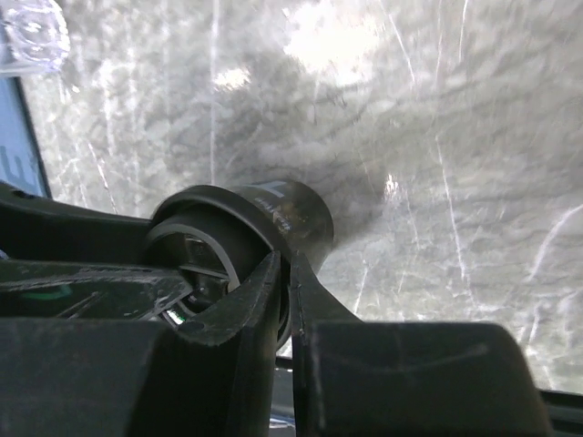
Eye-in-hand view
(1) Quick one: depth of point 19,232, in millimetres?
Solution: I'd say 169 mm.
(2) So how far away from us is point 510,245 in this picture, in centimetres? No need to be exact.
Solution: Point 510,245 sits about 20 cm away.
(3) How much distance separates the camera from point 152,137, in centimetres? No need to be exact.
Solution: 28 cm from the camera.
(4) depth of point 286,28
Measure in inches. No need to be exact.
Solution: That's 8 in.
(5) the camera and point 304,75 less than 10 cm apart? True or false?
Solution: False
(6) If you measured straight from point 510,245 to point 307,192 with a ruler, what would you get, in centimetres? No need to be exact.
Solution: Straight line: 12 cm.
